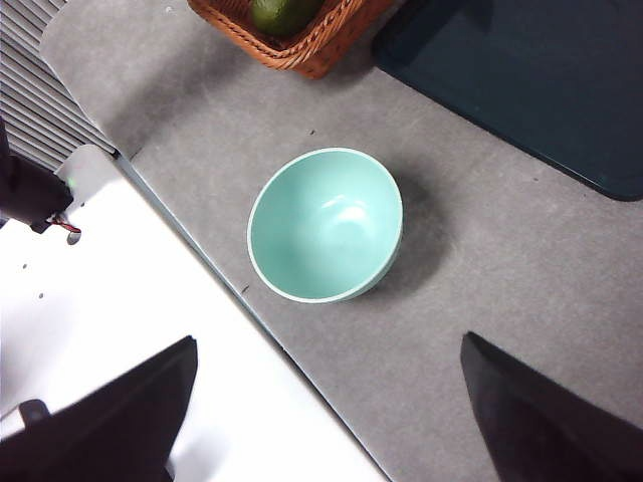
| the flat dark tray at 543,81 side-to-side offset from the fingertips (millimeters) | right: 167 |
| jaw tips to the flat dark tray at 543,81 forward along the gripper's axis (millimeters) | 273 |
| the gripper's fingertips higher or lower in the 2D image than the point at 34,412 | higher |
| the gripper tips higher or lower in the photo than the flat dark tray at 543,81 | lower |
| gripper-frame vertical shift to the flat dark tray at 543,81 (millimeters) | up: 58 |
